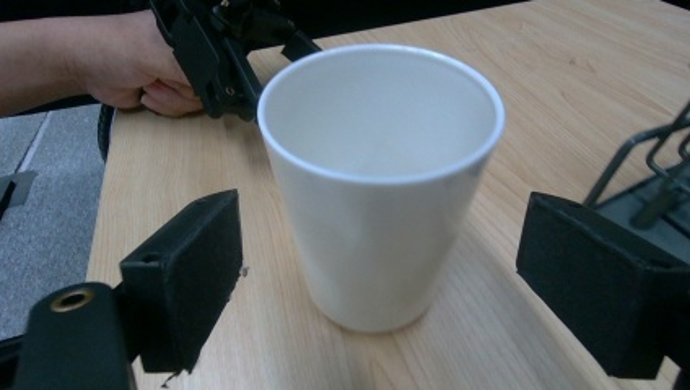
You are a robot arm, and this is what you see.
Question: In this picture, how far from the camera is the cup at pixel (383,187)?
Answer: 8 centimeters.

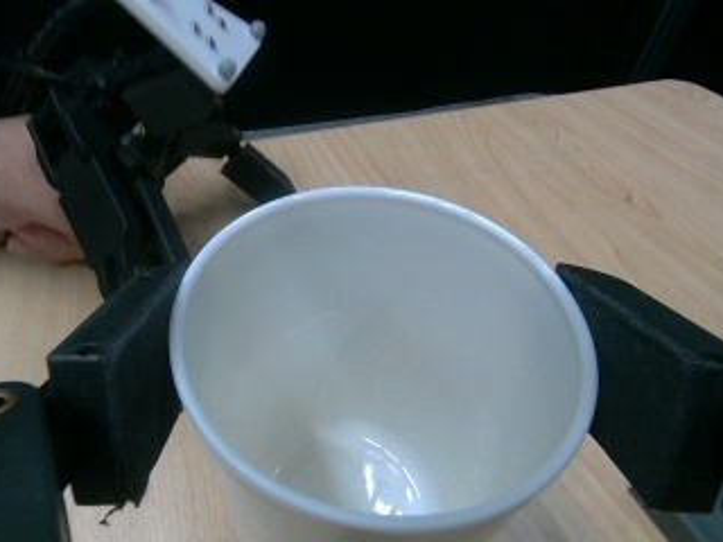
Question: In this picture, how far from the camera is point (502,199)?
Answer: 33 centimeters.

